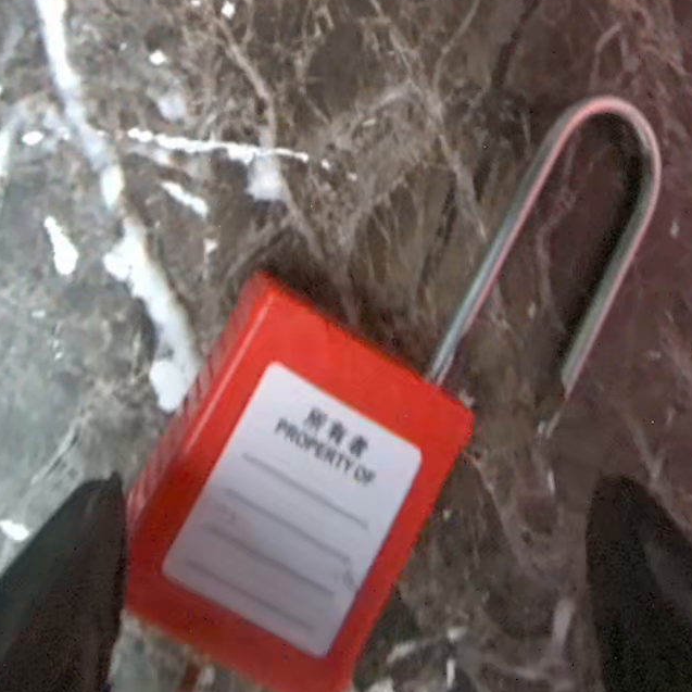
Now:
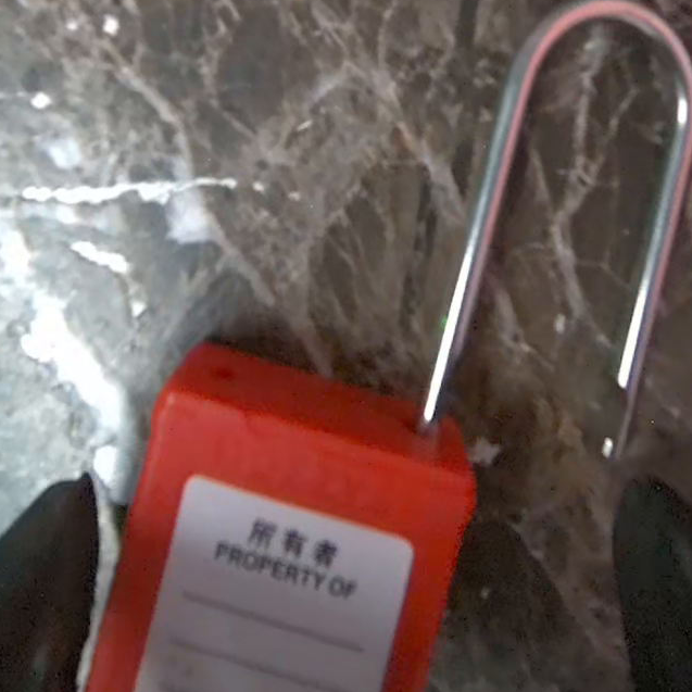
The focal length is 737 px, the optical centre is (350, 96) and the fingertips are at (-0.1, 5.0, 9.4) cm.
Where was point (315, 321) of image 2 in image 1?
[352, 279]
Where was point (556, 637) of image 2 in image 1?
[493, 553]
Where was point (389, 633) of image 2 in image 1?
[389, 518]
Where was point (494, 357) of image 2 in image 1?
[481, 329]
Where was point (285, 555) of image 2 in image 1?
[328, 441]
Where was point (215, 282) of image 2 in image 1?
[278, 235]
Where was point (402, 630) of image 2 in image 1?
[399, 518]
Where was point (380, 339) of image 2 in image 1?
[400, 302]
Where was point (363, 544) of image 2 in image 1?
[387, 445]
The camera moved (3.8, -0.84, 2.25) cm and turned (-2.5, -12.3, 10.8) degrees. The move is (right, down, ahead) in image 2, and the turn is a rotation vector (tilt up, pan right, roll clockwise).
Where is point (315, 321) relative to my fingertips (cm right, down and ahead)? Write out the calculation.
In image 1: (352, 279)
Lens distortion: small
Without the rotation = (352, 279) rotated by (2.5, 12.3, -10.8) degrees = (543, 231)
Disparity in x = 543 − 315 = 228 px
Pixels from centre = 543 − 350 = 193 px
Depth = (focal length × move right − pixels from centre × move ahead) ÷ disparity = (737 × 3.8 − 193 × 2.25) ÷ 228 = (2800.6 − 434.25) ÷ 228 = 2366.35 ÷ 228 = 10.4 cm
Right of the camera ≈ -0.5 cm
Down from the camera ≈ 3.0 cm
From the fingertips = (right, down, depth) − fingertips = (-0.5, 3.0, 10.4) − (-0.1, 5.0, 9.4) = (-0.4, -2.0, 1.0) cm
Would closing now pinch that exact spot? no
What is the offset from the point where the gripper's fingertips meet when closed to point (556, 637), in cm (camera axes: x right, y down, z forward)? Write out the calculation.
In image 1: (493, 553)
Lens distortion: small
Without the rotation = (493, 553) rotated by (2.5, 12.3, -10.8) degrees = (748, 492)
Disparity in x = 748 − 556 = 192 px
Pixels from centre = 748 − 350 = 398 px
Depth = (focal length × move right − pixels from centre × move ahead) ÷ disparity = (737 × 3.8 − 398 × 2.25) ÷ 192 = (2800.6 − 895.5) ÷ 192 = 1905.1 ÷ 192 = 9.9 cm
Right of the camera ≈ 2.8 cm
Down from the camera ≈ 6.8 cm
From the fingertips = (right, down, depth) − fingertips = (2.8, 6.8, 9.9) − (-0.1, 5.0, 9.4) = (2.9, 1.8, 0.5) cm
Would closing now pinch that exact spot? maybe
